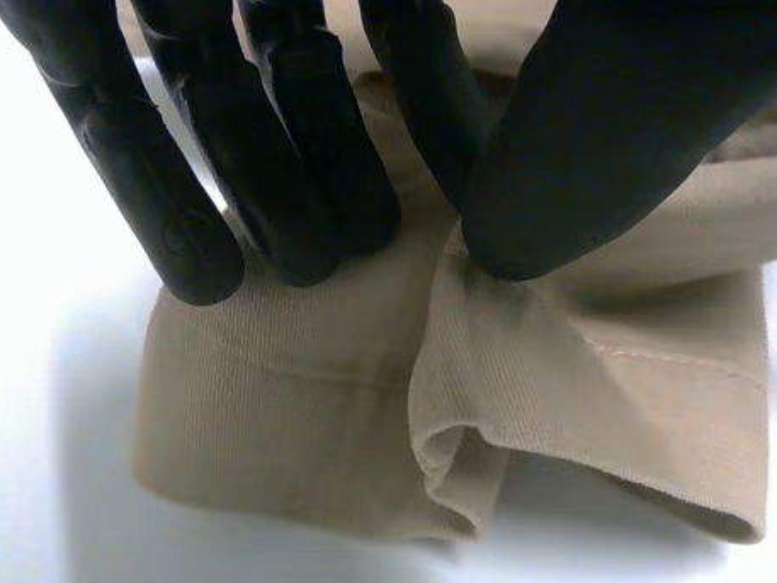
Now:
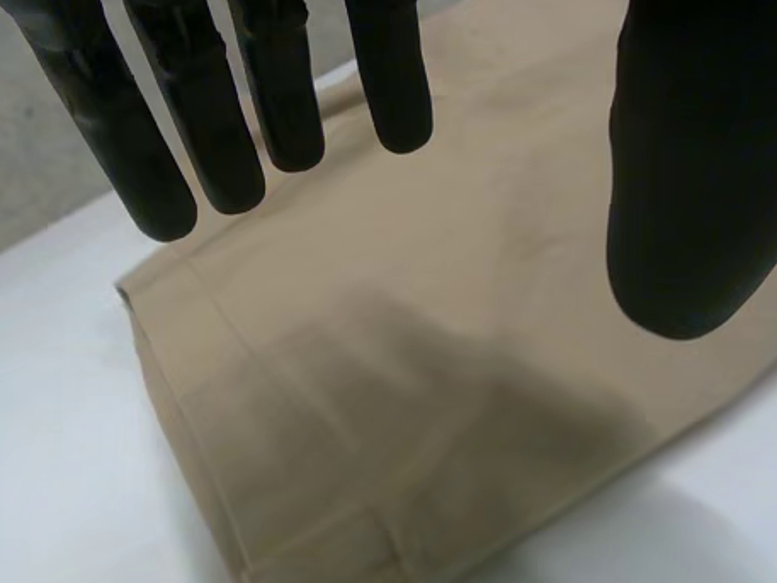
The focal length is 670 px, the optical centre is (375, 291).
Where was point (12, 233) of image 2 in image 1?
out of view
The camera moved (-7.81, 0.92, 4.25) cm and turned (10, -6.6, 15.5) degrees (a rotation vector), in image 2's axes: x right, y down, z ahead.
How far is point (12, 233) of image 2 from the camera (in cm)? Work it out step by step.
Match in image 1: out of view, so can't triangulate
Depth by eye ≈ 64.4 cm
